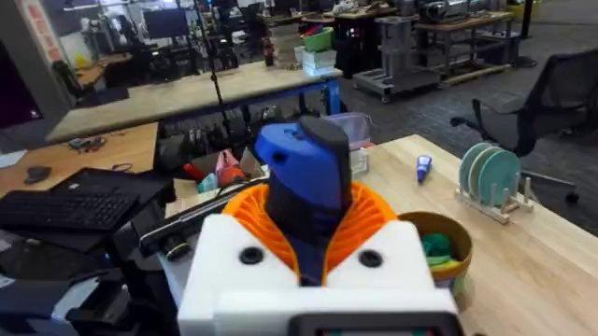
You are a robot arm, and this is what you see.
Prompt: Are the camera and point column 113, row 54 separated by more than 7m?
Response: No.

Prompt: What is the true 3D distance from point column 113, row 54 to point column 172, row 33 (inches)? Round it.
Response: 60in.

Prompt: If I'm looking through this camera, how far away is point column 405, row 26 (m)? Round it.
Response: 3.68m.

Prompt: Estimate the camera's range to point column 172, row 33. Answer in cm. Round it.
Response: 290cm.

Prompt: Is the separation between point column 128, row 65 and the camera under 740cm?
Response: Yes.

